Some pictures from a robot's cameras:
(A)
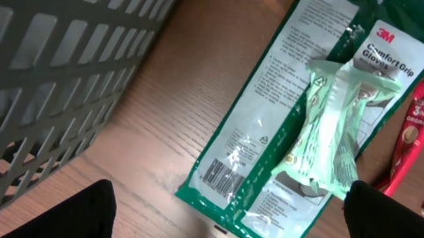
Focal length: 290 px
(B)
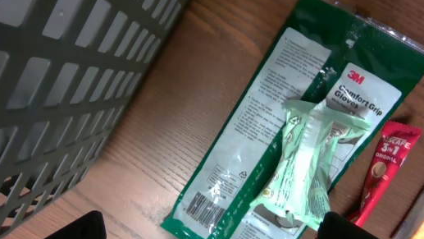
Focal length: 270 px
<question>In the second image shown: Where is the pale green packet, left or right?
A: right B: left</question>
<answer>A</answer>
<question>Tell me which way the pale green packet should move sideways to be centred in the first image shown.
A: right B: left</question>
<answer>B</answer>
